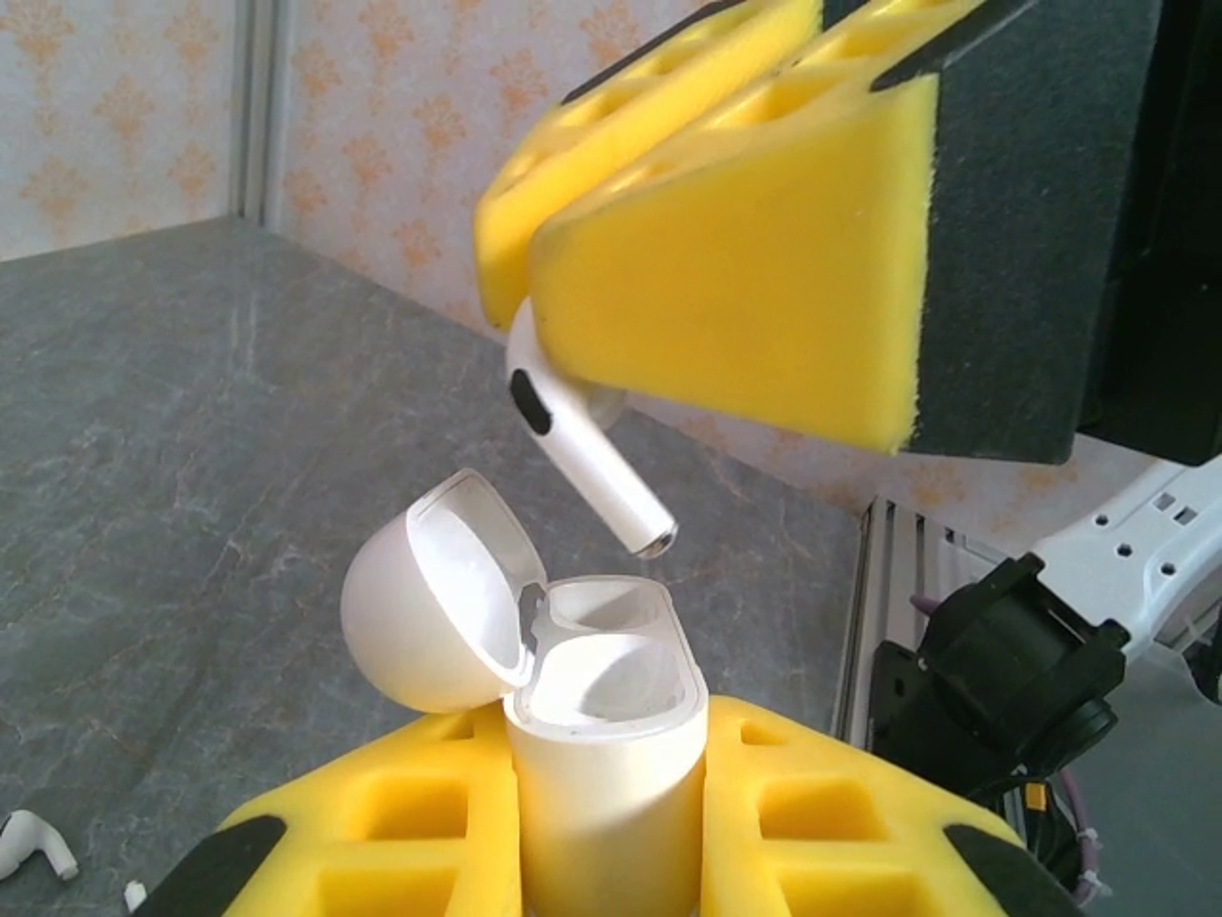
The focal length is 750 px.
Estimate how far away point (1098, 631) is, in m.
0.347
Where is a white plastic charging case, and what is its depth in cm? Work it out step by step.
Location: (455, 621)
Opposite edges: (366, 544), (670, 728)
Apparent size = √((670 − 366)² + (728 − 544)²) = 355 px
True size ≈ 3.4 cm
Distance from the camera = focal length × true size / apparent size = 750 × 3.4 / 355 = 7.2 cm
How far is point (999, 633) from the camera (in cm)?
36.7
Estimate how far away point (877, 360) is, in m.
0.070
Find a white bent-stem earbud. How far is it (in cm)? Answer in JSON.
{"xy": [566, 411], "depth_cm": 8.0}
